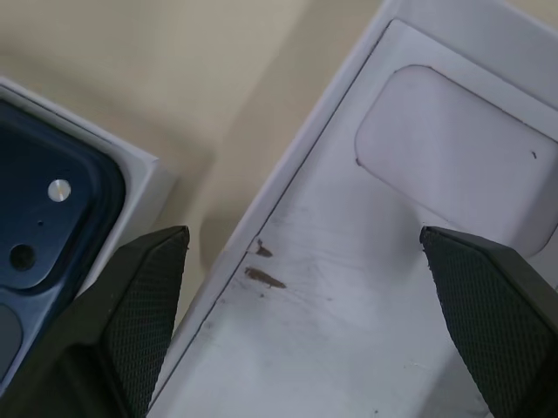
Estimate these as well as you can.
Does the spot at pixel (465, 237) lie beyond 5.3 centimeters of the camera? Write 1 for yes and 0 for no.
1

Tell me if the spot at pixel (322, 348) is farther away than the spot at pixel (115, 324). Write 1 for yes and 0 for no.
1

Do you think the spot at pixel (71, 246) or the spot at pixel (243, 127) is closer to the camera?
the spot at pixel (71, 246)

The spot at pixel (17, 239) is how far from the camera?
approx. 8.4 centimeters

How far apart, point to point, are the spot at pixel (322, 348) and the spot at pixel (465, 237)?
approx. 5.2 centimeters

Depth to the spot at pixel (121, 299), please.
approx. 6.0 centimeters

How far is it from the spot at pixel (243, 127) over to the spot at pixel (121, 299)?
approx. 6.7 centimeters

